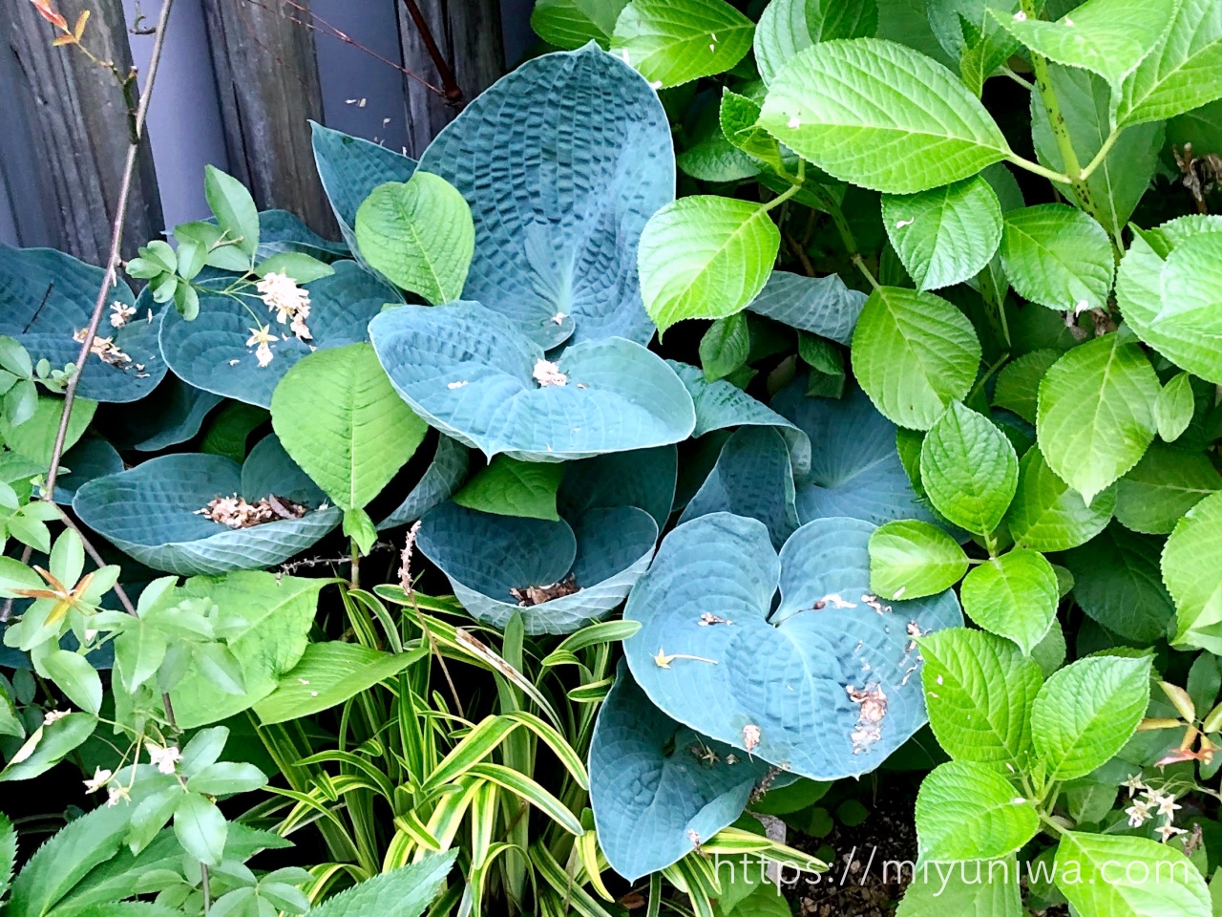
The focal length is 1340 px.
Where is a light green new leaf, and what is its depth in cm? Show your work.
Position in the image: (880, 117)
Edges: (770, 87), (1009, 153)
Size in pixels = √((1009 - 770)² + (153 - 87)²) = 248 px
True size ≈ 16.1 cm
Distance = focal length · true size / size in pixels = 1340 · 16.1 / 248 = 87.0 cm
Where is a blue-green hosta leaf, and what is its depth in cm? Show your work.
Position in the image: (786, 649)
Edges: (637, 585), (923, 704)
Size in pixels = √((923 - 637)² + (704 - 585)²) = 310 px
True size ≈ 21.4 cm
Distance = focal length · true size / size in pixels = 1340 · 21.4 / 310 = 92.5 cm
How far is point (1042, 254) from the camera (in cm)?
89.9
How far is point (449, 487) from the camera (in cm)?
98.3
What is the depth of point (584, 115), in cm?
100.7
